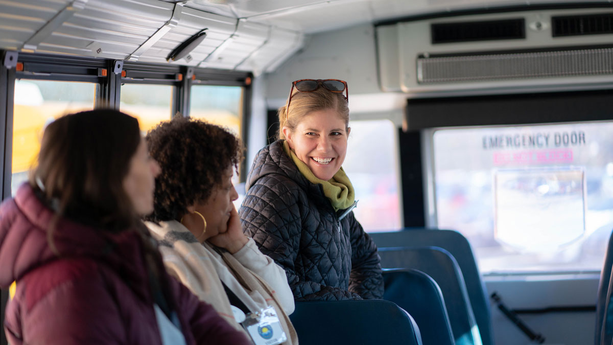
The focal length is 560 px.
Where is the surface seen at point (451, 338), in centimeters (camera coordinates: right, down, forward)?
(72, 82, 275)

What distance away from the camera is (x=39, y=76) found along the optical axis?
2.41 m

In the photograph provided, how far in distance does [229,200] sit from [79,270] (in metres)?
0.65

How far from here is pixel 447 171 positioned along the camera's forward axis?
14.7ft

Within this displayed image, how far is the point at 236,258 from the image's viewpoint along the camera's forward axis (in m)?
1.71

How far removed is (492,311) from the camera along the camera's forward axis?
4340mm

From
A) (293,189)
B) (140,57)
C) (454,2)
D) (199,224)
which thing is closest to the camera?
(199,224)

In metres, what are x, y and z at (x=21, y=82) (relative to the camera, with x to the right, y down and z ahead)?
(-1.19, -0.37, 2.32)

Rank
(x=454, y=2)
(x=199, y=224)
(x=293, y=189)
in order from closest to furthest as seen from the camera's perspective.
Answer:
(x=199, y=224) < (x=293, y=189) < (x=454, y=2)

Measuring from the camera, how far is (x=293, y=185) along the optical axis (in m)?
2.18

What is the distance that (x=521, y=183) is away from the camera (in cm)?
438

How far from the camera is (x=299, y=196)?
2.19 m

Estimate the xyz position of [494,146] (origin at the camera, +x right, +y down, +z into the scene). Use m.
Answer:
(1.48, -0.21, 4.39)

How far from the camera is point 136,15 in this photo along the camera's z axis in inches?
95.5

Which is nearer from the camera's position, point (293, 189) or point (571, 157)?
point (293, 189)

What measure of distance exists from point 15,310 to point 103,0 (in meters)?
1.42

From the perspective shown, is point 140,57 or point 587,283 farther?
point 587,283

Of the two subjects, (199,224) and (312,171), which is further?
(312,171)

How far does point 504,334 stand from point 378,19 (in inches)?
102

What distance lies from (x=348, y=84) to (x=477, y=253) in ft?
5.59

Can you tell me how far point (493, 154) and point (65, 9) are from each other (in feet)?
11.0

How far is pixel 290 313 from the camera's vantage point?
6.28 feet

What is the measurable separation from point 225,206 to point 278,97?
2.71m
